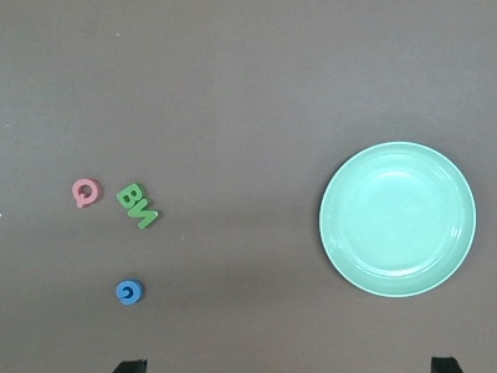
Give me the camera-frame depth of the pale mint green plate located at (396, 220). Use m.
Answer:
0.624 m
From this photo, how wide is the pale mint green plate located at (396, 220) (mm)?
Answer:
197 mm
